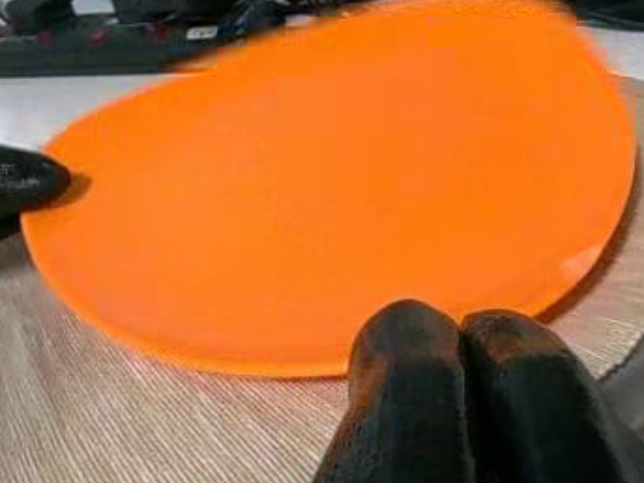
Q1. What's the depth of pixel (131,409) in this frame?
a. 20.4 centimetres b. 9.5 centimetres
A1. a

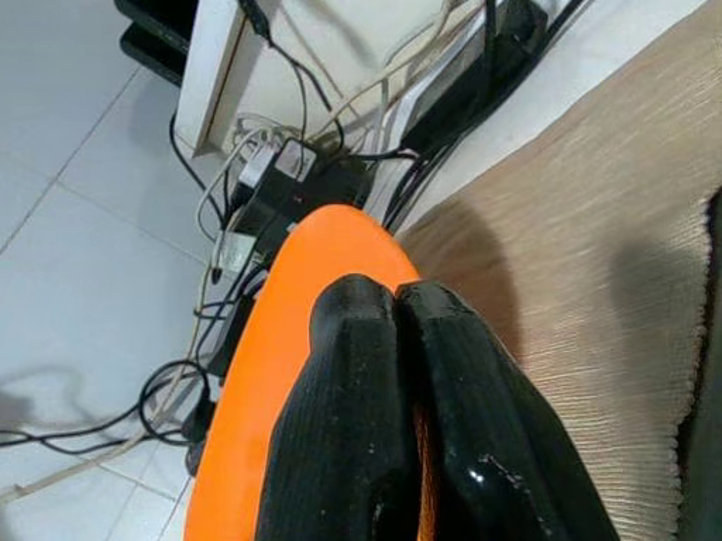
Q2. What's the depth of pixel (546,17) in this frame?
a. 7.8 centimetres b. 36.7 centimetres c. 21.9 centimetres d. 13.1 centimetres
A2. b

